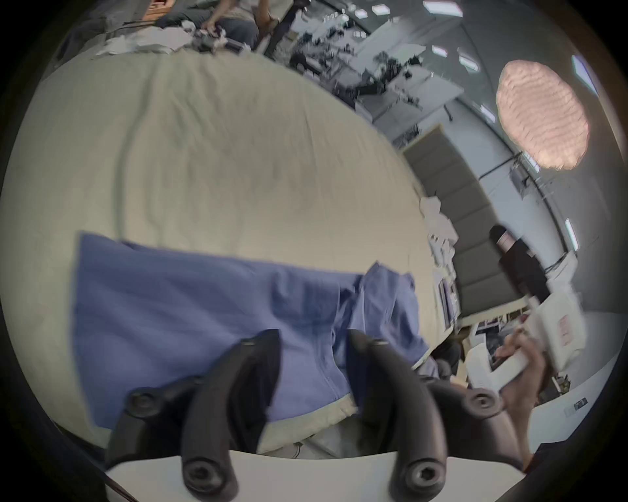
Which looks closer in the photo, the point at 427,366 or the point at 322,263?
the point at 322,263

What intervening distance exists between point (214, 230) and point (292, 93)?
1.761ft

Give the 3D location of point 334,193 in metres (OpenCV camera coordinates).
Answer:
(0.035, -0.104, 0.321)

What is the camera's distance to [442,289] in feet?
1.823

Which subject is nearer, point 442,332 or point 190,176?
point 190,176

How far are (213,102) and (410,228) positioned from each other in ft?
1.977

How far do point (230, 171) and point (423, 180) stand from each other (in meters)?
1.149

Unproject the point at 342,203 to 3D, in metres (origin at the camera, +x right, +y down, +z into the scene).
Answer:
(0.051, -0.087, 0.326)

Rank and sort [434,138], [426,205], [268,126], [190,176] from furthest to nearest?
[434,138], [426,205], [268,126], [190,176]

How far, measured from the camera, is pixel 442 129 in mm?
867

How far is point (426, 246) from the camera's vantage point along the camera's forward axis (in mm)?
589

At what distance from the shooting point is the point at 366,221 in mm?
359

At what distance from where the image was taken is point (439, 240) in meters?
0.625

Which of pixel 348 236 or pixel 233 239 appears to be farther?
pixel 348 236

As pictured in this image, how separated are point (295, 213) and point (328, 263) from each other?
8.0 centimetres

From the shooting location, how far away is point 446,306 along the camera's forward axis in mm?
541

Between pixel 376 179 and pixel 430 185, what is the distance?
0.692 metres

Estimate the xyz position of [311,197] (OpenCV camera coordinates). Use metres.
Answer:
(-0.004, -0.082, 0.276)

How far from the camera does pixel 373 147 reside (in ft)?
2.179

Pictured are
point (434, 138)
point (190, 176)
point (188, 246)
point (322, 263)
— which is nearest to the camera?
point (188, 246)

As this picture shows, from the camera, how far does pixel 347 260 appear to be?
0.275 meters

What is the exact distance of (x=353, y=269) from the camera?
0.276 meters

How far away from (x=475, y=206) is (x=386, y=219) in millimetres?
732
